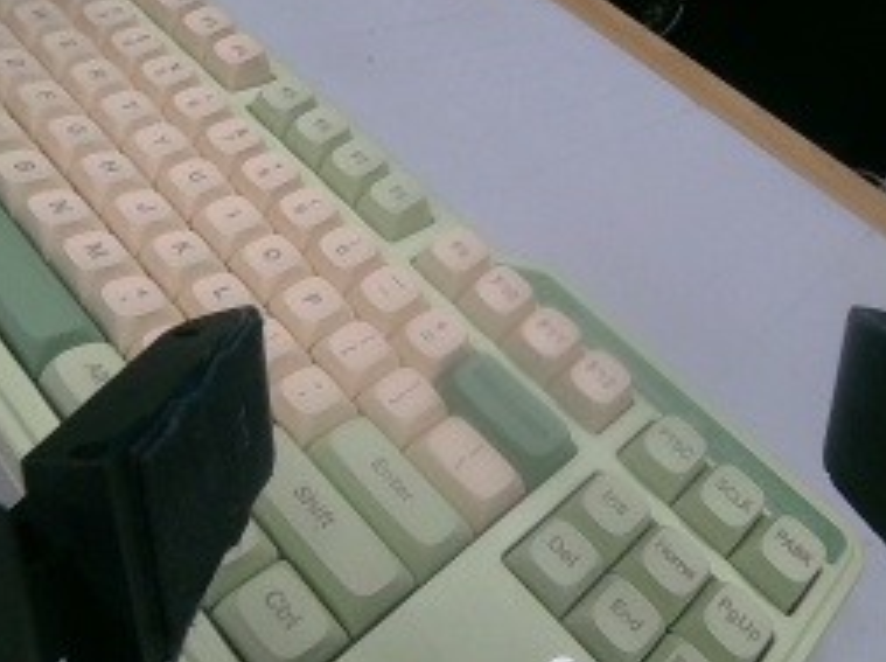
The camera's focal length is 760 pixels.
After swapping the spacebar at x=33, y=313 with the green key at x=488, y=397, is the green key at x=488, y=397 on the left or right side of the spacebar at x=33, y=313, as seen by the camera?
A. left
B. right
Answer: A.
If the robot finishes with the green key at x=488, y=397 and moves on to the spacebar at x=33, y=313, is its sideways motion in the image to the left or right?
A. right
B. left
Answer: B.
